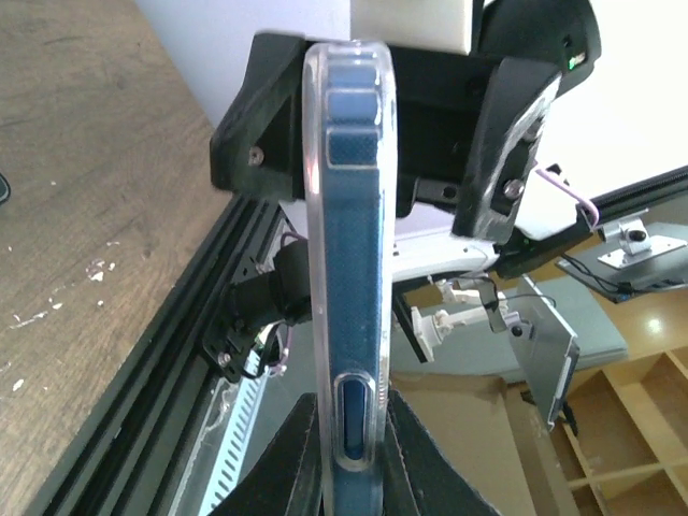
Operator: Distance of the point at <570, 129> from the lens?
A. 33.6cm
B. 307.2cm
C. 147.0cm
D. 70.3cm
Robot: D
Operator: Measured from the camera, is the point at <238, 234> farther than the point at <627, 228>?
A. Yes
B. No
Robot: B
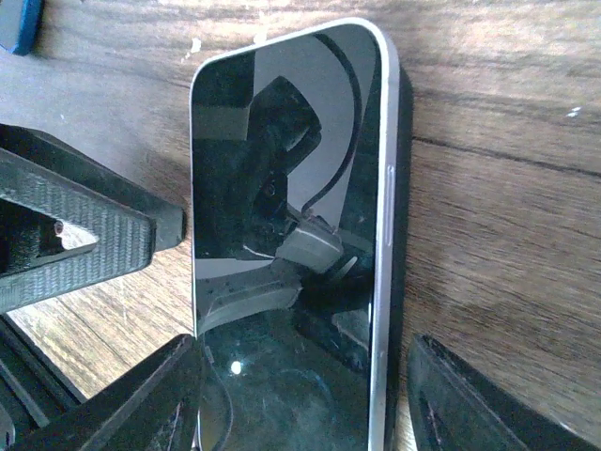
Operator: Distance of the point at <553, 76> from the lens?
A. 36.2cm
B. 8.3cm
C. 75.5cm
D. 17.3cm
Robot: B
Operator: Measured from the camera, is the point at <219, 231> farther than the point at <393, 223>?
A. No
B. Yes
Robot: B
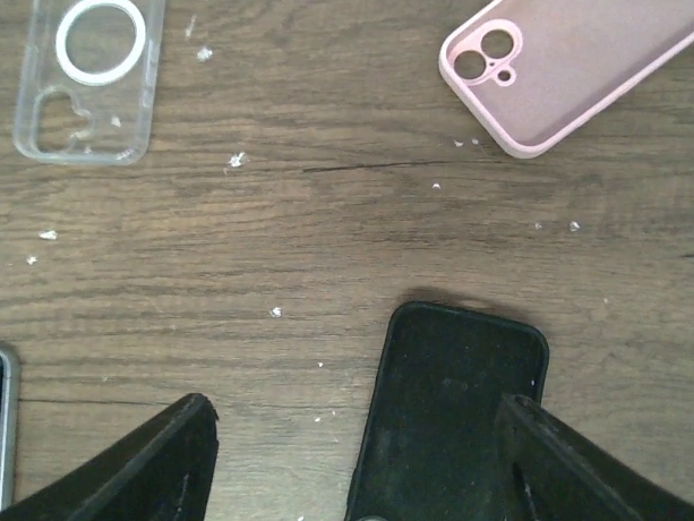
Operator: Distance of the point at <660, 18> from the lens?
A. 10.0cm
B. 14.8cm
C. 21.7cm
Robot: C
